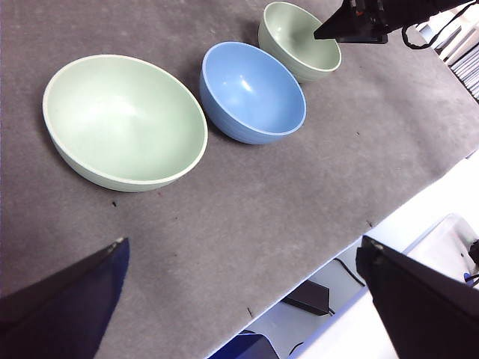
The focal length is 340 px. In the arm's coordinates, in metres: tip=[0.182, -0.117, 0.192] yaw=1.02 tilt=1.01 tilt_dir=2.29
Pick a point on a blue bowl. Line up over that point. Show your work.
Blue bowl: pixel (253, 91)
Spot straight below the gripper: (143, 340)
Gap right in the image ~ 0.096 m
Gap up in the image ~ 0.311 m
Image right, in the arm's axes = (cos(yaw), sin(yaw)) = (cos(1.02), sin(1.02)) = (0.523, 0.852)
Image up, in the arm's axes = (-sin(yaw), cos(yaw)) = (-0.852, 0.523)
Move = gap right * image right + gap up * image up = 0.096 * (0.523, 0.852) + 0.311 * (-0.852, 0.523) = (-0.215, 0.244) m
Target = tip + move = (0.182, -0.117) + (-0.215, 0.244) = (-0.033, 0.127) m
Distance to move = sqrt((-0.215)**2 + 0.244**2) = 0.325 m
Lined up to begin with (within 0.02 m)? 0.325 >= 0.02, so no
